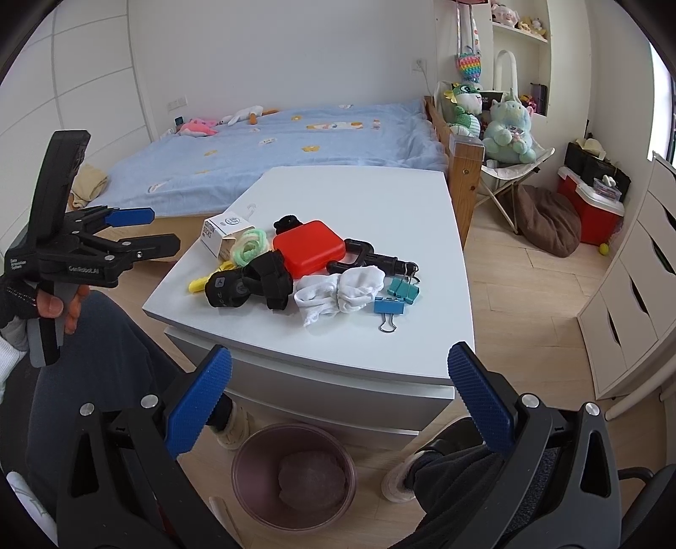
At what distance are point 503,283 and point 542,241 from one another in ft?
1.239

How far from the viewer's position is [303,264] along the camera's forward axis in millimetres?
244

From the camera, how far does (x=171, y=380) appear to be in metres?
0.340

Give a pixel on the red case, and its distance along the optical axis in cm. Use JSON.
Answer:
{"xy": [308, 249], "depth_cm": 25.5}

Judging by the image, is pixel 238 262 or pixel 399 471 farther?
pixel 399 471

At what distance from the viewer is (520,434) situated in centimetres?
5.0

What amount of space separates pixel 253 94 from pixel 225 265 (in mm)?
1729

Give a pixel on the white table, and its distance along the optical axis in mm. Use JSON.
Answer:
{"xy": [359, 202], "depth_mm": 354}

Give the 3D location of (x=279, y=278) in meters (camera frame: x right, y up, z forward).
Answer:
(-0.049, -0.004, 0.216)

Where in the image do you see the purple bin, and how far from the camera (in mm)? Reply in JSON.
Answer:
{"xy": [249, 464], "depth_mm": 365}

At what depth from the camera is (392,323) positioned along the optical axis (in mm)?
206

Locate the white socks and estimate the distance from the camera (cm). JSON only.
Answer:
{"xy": [338, 295], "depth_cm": 19.6}

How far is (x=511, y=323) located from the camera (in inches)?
28.19

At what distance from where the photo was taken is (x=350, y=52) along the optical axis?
1.106m

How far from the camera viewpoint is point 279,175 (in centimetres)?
46.6

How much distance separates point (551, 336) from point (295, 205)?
0.900m

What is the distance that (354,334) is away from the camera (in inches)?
8.03

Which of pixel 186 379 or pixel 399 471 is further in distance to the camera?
pixel 399 471

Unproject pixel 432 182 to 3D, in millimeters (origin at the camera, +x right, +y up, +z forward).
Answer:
(156, 152, 394)

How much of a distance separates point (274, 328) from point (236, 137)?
1328mm

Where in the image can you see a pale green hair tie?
(249,246)

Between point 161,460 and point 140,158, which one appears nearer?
point 161,460
